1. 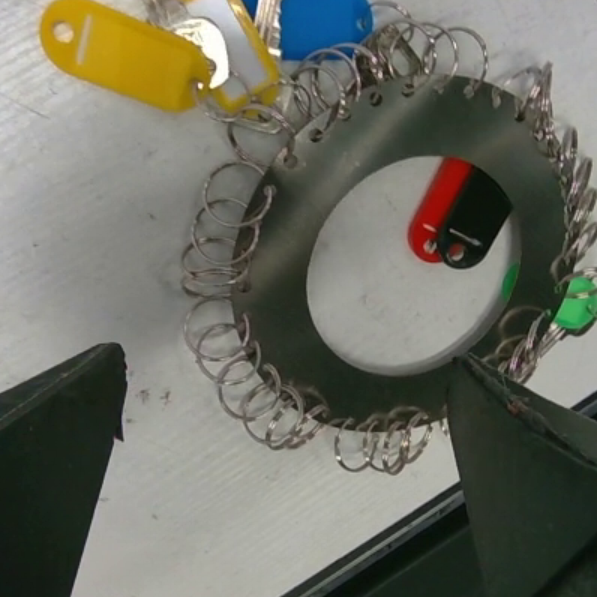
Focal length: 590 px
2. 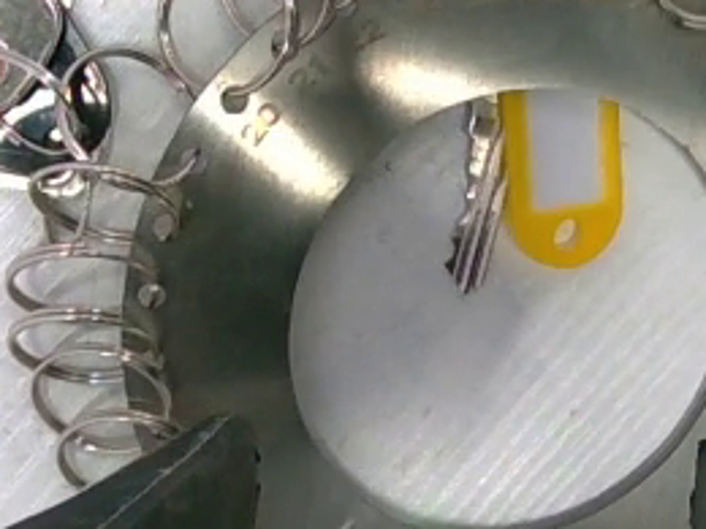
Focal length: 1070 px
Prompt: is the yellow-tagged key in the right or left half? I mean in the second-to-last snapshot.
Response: Left

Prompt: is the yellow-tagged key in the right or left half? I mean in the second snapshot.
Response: Right

